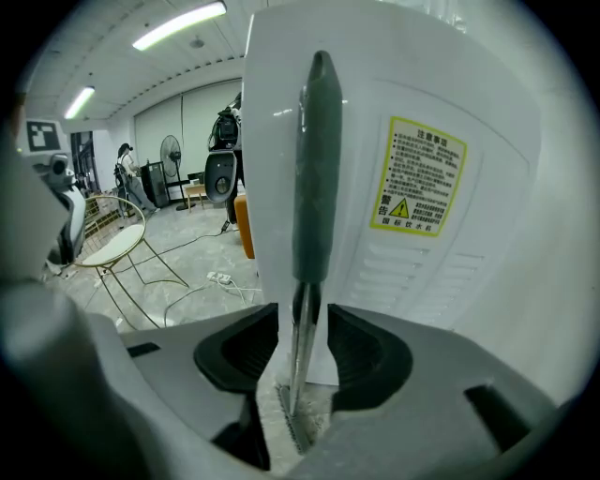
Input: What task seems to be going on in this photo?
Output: Handling a green-handled tool
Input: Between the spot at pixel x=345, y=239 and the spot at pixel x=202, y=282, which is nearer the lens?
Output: spot at pixel x=345, y=239
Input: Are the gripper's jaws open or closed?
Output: Closed, around a thin shaft
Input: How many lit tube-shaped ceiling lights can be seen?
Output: Two
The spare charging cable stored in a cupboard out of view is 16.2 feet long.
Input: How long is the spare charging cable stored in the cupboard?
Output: The spare charging cable is 16.2 feet long.
